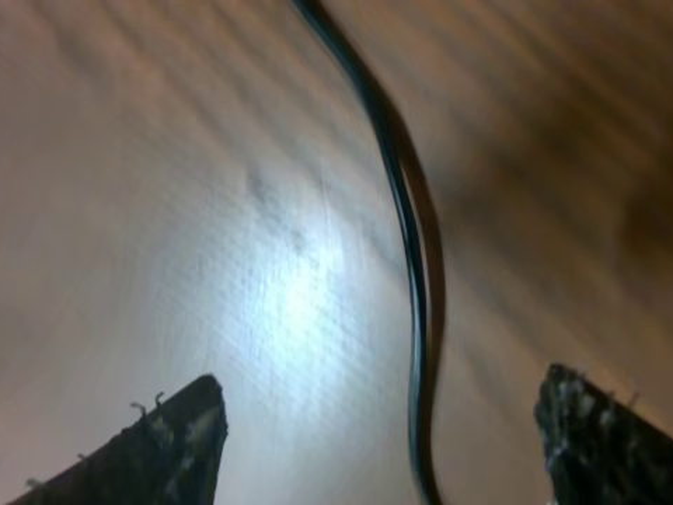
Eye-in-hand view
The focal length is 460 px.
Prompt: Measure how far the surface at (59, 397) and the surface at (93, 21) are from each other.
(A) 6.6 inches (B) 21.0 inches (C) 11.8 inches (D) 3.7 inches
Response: A

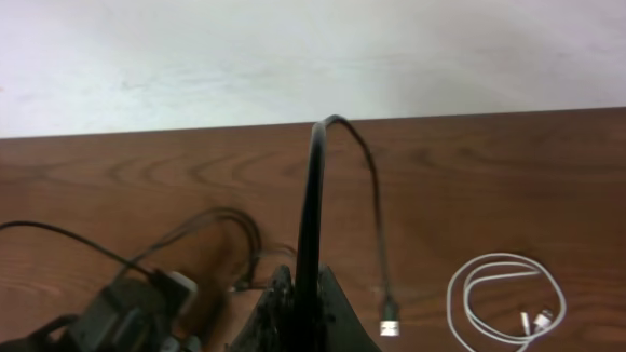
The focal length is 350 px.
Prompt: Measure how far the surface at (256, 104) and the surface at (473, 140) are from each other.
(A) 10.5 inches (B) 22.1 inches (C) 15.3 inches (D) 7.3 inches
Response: C

